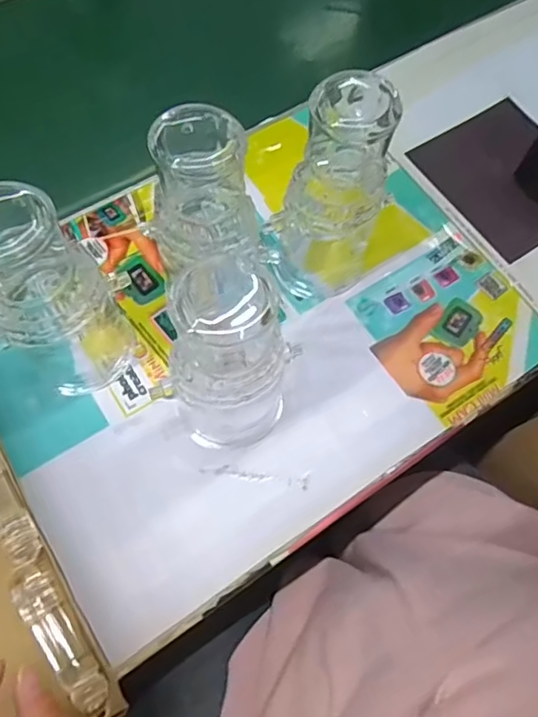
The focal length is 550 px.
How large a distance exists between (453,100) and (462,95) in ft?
0.036

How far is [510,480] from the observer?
1.966ft

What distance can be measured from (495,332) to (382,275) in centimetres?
10.5

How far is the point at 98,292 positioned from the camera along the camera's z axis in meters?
0.352

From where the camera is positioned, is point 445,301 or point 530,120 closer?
point 445,301

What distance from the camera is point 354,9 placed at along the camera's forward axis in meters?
0.846

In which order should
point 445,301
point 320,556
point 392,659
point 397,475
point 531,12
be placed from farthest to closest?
point 531,12 → point 320,556 → point 445,301 → point 397,475 → point 392,659

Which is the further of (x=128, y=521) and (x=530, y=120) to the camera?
(x=530, y=120)

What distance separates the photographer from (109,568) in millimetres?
390

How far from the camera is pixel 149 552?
39.5cm

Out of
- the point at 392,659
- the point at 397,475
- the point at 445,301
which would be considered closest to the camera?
the point at 392,659

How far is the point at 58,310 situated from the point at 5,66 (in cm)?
54.2

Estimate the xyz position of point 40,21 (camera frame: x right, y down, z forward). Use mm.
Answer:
(-278, -409, 671)

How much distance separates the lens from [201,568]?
39.4 centimetres

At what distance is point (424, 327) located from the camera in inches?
18.31

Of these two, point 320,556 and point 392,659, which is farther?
point 320,556

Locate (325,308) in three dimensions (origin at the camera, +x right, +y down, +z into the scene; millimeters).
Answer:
(48, -42, 462)

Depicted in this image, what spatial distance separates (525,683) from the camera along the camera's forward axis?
248 mm

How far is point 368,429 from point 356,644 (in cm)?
15.3

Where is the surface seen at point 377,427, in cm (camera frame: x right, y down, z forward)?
(8.3, 5.3, 42.7)

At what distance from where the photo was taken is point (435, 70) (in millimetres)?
604

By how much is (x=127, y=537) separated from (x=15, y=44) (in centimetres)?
62.9

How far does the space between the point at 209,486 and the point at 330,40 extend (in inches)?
29.65
